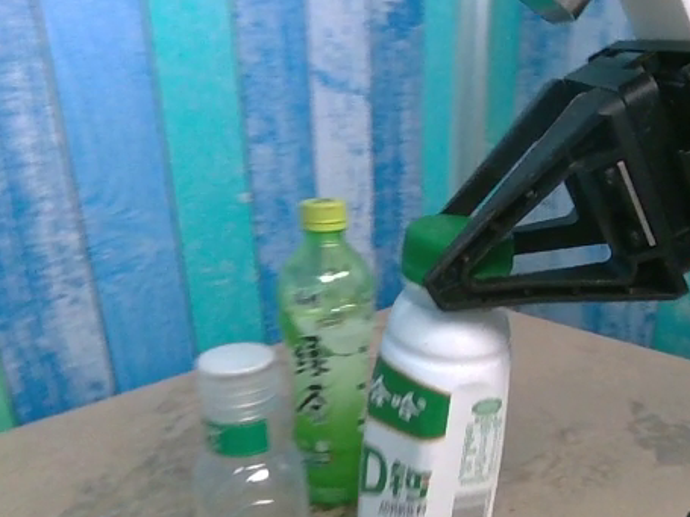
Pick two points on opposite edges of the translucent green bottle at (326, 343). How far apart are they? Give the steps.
Actual size ≈ 21.8 cm
Opposite edges: (326, 199), (326, 505)
Size in the image = 505 - 199 = 306 px
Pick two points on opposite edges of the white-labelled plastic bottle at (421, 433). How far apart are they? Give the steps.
Actual size ≈ 5.7 cm
Opposite edges: (366, 427), (502, 442)
Size in the image = √((502 - 366)² + (442 - 427)²) = 137 px
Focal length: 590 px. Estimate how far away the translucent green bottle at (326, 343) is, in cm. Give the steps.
Distance = focal length × actual size / size in the image = 590 × 21.8 / 306 = 42.0 cm
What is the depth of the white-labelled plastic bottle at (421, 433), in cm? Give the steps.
Distance = focal length × actual size / size in the image = 590 × 5.7 / 137 = 24.5 cm
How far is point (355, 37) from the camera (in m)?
0.735
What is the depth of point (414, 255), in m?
0.221
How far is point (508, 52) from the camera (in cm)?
83.0
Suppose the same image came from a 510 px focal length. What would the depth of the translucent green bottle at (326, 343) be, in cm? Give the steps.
Distance = focal length × actual size / size in the image = 510 × 21.8 / 306 = 36.3 cm
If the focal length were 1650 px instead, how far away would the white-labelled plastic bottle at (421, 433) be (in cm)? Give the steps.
Distance = focal length × actual size / size in the image = 1650 × 5.7 / 137 = 68.6 cm
